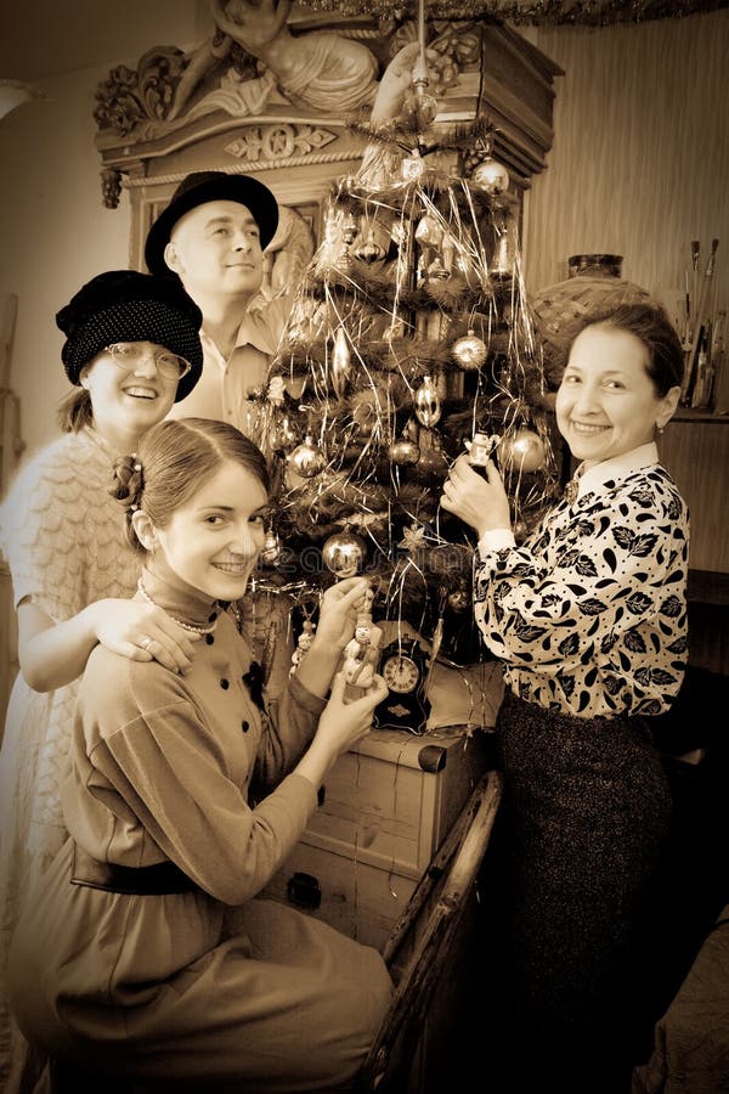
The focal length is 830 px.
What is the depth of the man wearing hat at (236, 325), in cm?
126.5
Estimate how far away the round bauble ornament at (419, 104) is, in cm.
127.2
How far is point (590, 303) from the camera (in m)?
1.47
